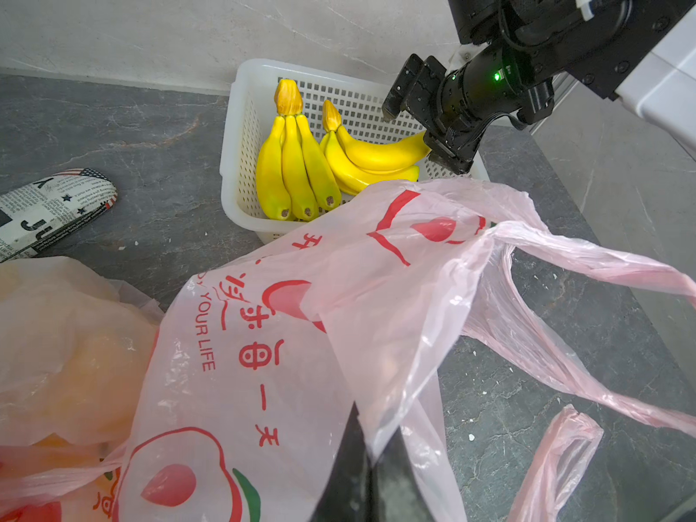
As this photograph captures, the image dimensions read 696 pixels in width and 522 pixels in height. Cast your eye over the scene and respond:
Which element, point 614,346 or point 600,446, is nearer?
point 600,446

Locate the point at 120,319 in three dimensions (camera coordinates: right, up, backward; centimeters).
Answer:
(-16.5, -3.9, -23.0)

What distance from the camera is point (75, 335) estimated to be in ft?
0.682

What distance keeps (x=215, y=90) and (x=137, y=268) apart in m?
0.318

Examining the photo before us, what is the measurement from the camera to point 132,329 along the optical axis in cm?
23.4

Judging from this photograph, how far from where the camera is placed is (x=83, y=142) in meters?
0.410

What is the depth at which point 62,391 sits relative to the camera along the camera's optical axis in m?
0.197

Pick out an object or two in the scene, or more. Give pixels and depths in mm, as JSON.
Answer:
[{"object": "newspaper-print roll", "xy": [32, 217], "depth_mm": 319}]

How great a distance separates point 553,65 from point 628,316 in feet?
1.814

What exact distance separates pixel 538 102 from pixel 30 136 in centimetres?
58.5

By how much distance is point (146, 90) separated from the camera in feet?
1.547

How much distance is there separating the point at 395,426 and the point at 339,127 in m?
0.410

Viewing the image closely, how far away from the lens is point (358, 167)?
1.393 feet

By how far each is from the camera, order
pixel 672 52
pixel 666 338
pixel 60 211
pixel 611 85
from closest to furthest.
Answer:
pixel 672 52 → pixel 611 85 → pixel 60 211 → pixel 666 338

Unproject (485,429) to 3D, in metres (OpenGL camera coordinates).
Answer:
(0.175, -0.199, -0.363)

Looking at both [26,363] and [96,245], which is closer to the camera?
[26,363]

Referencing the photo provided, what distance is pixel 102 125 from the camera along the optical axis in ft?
1.401

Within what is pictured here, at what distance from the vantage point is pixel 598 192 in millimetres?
642
